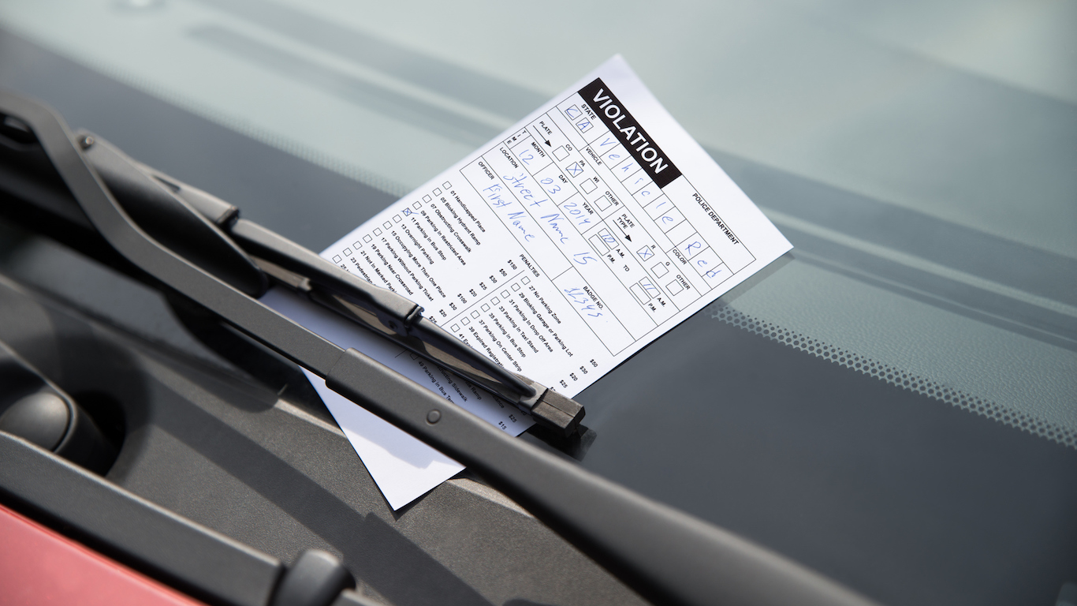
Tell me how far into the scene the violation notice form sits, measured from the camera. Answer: 29.9 cm
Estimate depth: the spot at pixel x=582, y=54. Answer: 34.3 cm
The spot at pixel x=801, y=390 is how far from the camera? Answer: 27.6 cm
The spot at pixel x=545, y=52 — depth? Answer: 34.8 cm
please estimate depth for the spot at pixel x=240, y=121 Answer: 35.3 cm
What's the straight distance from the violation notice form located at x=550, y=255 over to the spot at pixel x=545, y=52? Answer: 10.8 cm
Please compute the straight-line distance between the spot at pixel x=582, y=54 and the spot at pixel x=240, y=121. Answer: 16.2 cm
